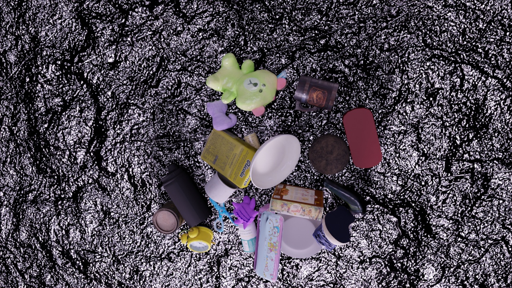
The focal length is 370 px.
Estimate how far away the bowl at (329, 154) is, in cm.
107.0
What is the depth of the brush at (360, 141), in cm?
104.9
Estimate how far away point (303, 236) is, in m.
1.151
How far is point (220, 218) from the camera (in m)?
1.183
